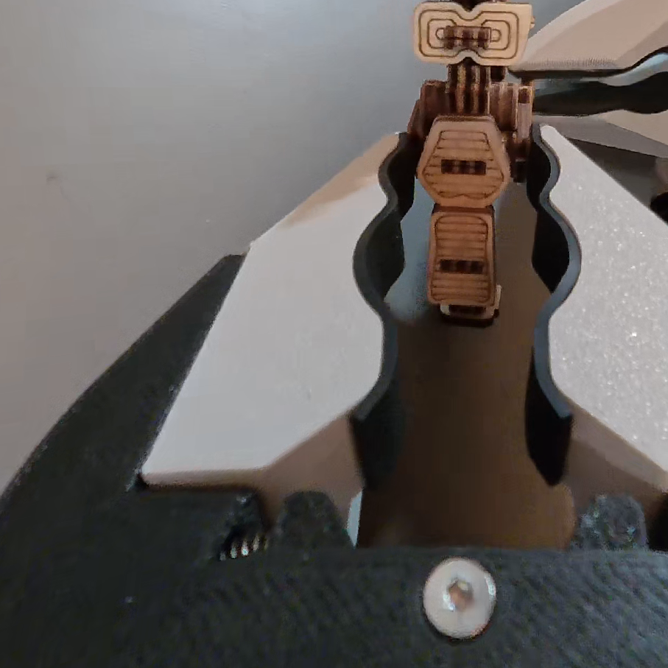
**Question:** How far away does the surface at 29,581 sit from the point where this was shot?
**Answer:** 6.9 cm

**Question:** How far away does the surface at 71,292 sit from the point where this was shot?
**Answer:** 12.5 cm

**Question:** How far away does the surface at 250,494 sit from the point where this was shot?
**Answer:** 7.2 cm

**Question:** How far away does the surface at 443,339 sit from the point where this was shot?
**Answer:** 16.7 cm

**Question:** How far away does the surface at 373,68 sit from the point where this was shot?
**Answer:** 16.9 cm

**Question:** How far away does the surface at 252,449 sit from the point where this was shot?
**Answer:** 7.4 cm

